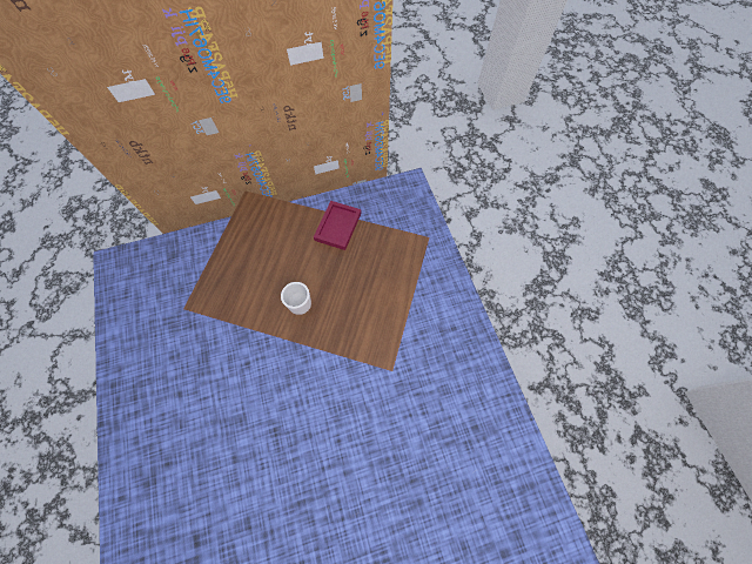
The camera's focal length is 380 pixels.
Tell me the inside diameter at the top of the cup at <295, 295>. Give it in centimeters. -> 4.6
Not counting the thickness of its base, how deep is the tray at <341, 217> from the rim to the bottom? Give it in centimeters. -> 0.8
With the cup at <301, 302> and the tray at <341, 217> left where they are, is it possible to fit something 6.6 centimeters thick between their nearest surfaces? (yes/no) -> yes
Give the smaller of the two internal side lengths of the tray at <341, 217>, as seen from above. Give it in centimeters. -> 5.5
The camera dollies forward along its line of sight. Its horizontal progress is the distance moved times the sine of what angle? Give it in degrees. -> 23
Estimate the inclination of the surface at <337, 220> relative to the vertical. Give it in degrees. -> 90
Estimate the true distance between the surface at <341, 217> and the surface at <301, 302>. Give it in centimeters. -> 20.7
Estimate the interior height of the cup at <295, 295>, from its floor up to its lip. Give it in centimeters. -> 3.9
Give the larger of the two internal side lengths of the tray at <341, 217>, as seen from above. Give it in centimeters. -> 8.1
